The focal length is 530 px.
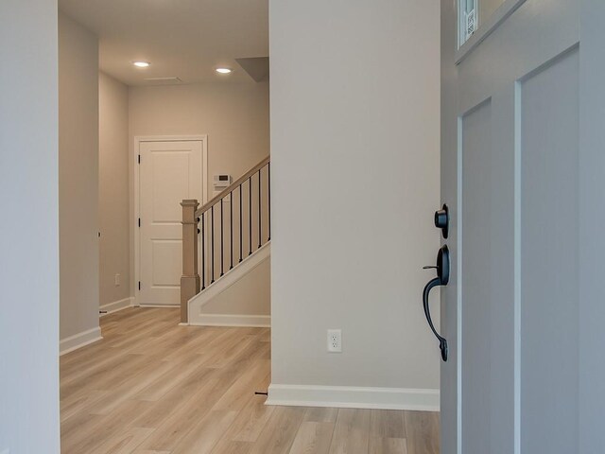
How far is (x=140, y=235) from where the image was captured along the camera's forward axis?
668 centimetres

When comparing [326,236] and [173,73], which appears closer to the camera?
[326,236]

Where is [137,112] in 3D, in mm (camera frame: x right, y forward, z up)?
(-2070, 6645, 1441)

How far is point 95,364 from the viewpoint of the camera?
12.8ft

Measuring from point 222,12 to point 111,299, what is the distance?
12.0 feet

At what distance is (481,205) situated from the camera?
88 centimetres

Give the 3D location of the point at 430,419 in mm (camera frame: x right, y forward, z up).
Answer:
(671, 2775, -1008)

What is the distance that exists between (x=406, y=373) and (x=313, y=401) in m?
0.55

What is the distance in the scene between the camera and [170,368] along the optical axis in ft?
12.4

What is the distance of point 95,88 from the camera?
15.8 ft

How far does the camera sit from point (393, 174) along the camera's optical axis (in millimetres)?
2936

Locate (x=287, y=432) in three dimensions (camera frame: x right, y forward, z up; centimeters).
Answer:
(-7, 259, -101)

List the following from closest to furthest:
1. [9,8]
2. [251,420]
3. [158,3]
[9,8] < [251,420] < [158,3]

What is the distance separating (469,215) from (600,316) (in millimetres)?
461

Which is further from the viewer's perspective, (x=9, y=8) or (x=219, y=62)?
(x=219, y=62)

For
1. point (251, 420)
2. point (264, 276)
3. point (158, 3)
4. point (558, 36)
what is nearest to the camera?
point (558, 36)

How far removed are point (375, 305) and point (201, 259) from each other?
12.3ft

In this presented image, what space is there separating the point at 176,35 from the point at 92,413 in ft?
11.0

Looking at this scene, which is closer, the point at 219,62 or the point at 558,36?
the point at 558,36

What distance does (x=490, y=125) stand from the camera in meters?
0.84

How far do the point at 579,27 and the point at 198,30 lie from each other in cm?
458

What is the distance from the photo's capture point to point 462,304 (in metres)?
1.00

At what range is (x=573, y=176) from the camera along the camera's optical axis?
0.57 metres
